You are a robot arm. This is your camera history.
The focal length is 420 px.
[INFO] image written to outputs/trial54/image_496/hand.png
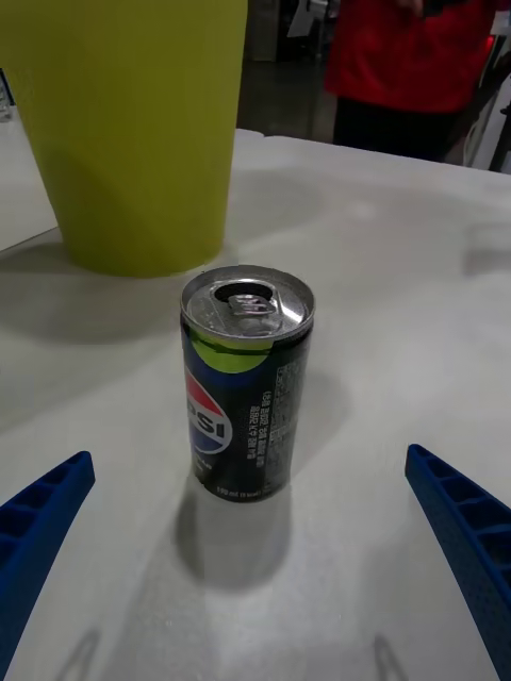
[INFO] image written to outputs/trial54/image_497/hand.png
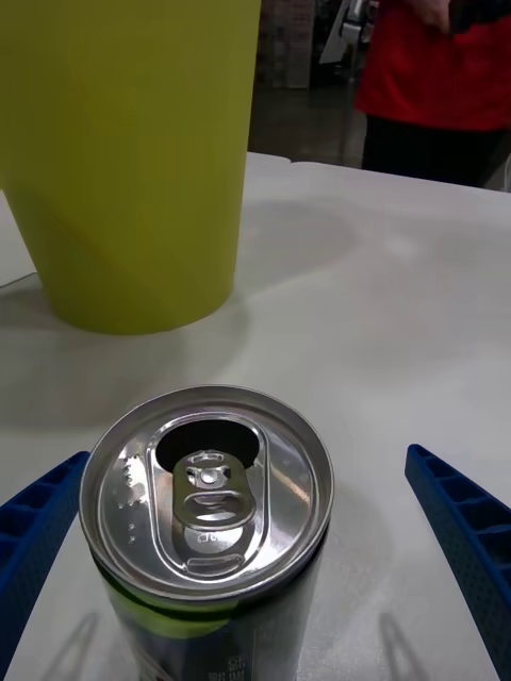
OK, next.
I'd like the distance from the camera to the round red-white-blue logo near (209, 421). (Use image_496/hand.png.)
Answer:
Approximately 6.8 inches.
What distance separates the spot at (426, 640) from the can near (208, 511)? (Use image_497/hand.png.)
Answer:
Roughly 4.9 inches.
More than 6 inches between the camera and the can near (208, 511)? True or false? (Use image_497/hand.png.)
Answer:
false
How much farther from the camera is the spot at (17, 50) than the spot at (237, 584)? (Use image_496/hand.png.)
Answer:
3.5 inches farther.
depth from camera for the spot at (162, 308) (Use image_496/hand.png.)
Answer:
The depth is 13.0 inches.
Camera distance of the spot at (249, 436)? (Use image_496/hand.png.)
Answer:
6.8 inches.
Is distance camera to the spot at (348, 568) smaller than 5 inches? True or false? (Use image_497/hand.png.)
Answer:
false
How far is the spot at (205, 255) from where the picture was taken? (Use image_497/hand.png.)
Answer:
Looks like 11.5 inches.
